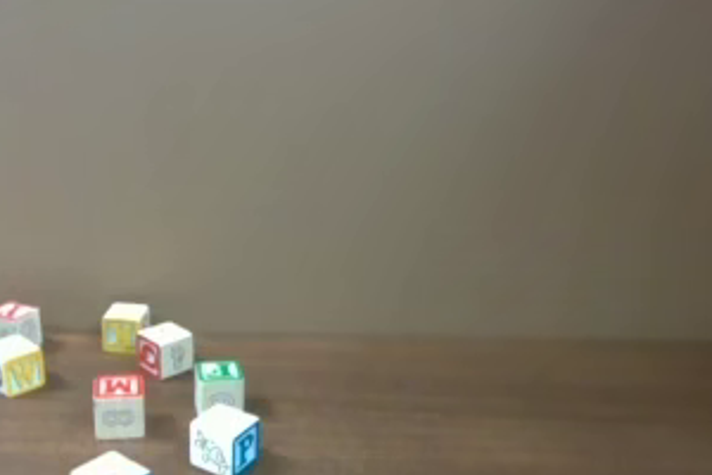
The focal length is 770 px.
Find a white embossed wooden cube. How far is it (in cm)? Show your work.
Pixel: (115, 388)
Endpoints: (118, 376), (118, 438)
Apparent size = 438 - 376 = 62 px
Actual size: about 3.9 cm
Distance = focal length * actual size / apparent size = 770 * 3.9 / 62 = 48.4 cm
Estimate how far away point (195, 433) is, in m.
0.452
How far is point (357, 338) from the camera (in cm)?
64.5
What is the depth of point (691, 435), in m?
0.521
